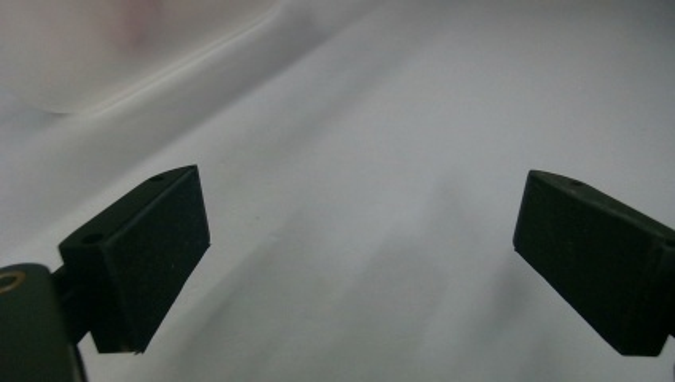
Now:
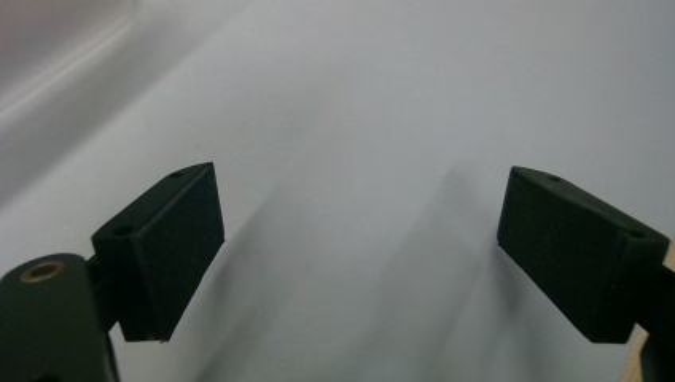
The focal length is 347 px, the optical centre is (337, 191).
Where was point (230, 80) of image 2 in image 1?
[355, 68]
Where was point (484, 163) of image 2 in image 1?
[575, 159]
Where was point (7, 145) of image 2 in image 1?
[174, 97]
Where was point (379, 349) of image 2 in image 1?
[485, 293]
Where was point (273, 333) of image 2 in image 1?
[393, 268]
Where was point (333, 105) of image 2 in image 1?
[443, 98]
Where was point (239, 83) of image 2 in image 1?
[363, 72]
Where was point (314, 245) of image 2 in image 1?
[428, 205]
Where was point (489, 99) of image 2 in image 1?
[579, 109]
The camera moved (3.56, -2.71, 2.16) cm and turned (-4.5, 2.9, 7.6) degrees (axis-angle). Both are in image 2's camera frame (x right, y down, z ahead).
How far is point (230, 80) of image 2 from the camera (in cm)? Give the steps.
In image 1: (355, 68)
Lens distortion: small
With the camera's turn undone = (355, 68) rotated by (4.5, -2.9, -7.6) degrees = (319, 36)
Parallax in x = 319 - 230 = 89 px
Pixels from centre = 319 - 337 = -18 px
Depth = (focal length * move right - pixels from centre * move ahead) / parallax = (347 * 3.56 - (-18) * 2.16) / 89 = (1235.32 - (-38.88)) / 89 = 1274.2 / 89 = 14.3 cm
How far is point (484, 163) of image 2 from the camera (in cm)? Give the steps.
In image 1: (575, 159)
Lens distortion: small
With the camera's turn undone = (575, 159) rotated by (4.5, -2.9, -7.6) degrees = (545, 103)
Parallax in x = 545 - 484 = 61 px
Pixels from centre = 545 - 337 = 208 px
Depth = (focal length * move right - pixels from centre * move ahead) / parallax = (347 * 3.56 - 208 * 2.16) / 61 = (1235.32 - 449.28) / 61 = 786.04 / 61 = 12.9 cm
